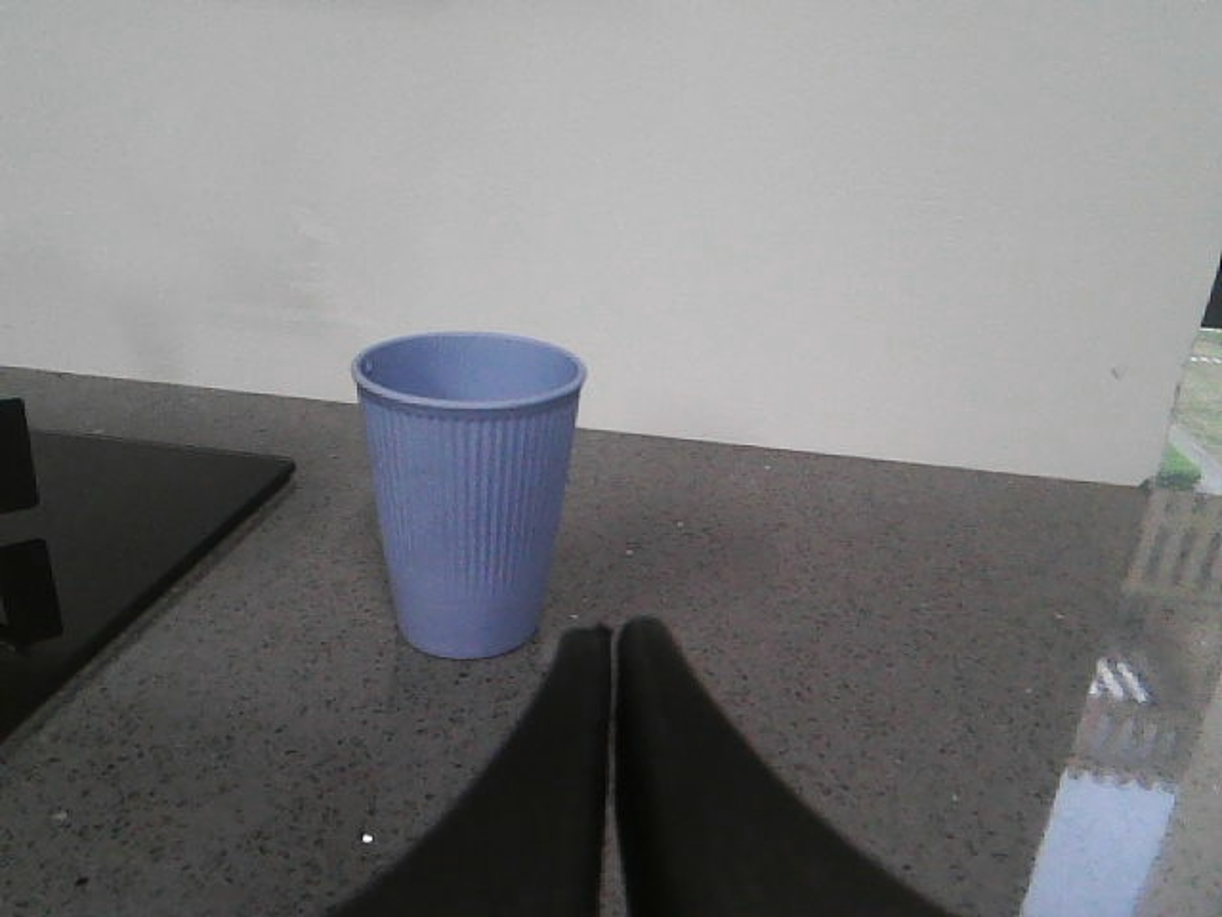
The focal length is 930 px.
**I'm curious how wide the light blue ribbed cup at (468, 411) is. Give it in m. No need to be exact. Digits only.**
0.07

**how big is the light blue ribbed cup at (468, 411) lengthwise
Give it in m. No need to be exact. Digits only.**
0.12

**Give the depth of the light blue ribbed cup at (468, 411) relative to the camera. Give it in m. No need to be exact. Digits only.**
0.30

